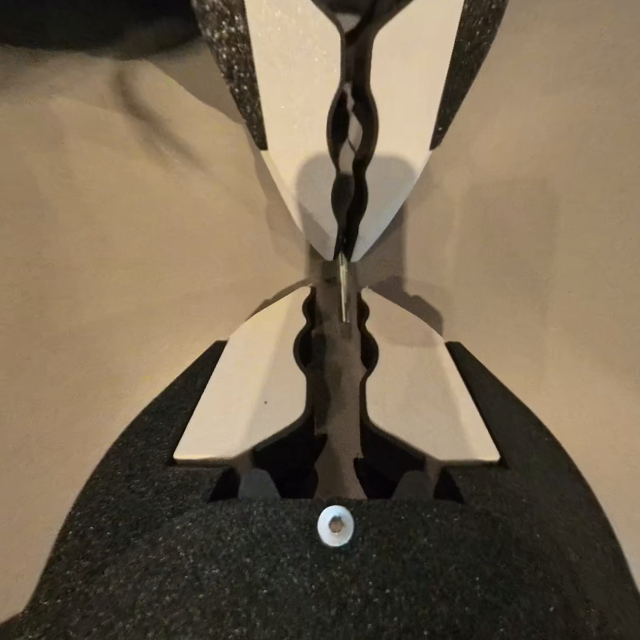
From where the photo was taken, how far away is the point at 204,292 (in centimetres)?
14.7

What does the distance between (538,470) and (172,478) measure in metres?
0.071

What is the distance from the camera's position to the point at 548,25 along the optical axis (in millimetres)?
165

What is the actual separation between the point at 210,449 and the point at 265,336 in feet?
0.128

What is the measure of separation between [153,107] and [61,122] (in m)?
0.040

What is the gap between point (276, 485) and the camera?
0.485ft

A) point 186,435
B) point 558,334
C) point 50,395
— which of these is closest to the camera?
point 186,435

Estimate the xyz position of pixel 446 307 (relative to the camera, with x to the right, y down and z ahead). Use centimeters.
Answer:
(6.7, -0.6, 15.7)

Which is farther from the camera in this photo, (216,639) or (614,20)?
(614,20)

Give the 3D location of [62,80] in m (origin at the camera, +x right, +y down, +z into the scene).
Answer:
(-0.116, -0.109, 0.144)

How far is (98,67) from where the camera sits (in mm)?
145

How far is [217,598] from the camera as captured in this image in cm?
4.3

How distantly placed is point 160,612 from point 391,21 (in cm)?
14.0

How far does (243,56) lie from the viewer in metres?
0.089

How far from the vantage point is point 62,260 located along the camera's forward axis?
14.3 centimetres

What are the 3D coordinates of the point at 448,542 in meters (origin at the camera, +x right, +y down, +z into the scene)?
(0.020, 0.034, 0.046)

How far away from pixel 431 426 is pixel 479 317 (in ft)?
0.367

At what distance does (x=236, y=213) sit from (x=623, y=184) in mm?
220

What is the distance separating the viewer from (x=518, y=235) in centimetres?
16.1

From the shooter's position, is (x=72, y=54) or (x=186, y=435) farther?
(x=72, y=54)

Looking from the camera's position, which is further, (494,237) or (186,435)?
(494,237)

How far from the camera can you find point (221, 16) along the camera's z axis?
0.275 ft

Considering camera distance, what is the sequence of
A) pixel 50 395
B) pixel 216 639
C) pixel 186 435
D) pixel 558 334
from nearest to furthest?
pixel 216 639
pixel 186 435
pixel 50 395
pixel 558 334
